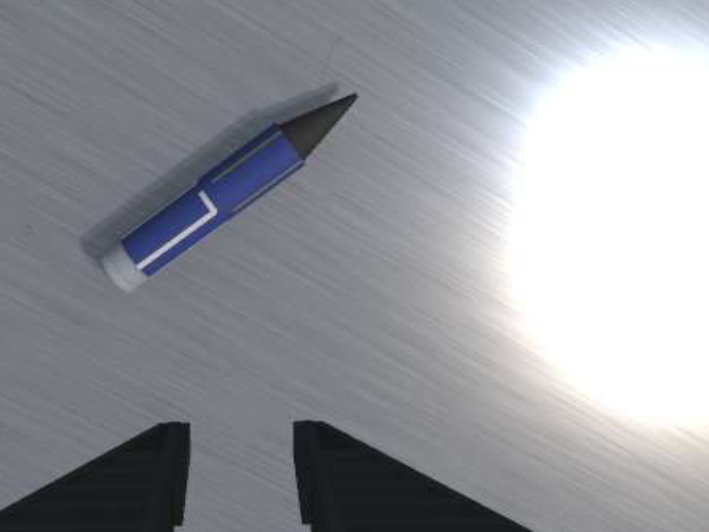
straight-line distance the marker located at (x=217, y=195) to pixel (x=171, y=149)	2.7 cm
the marker located at (x=217, y=195) z distance from camera	28.7 cm
estimated depth of pixel (x=93, y=379)	31.6 cm
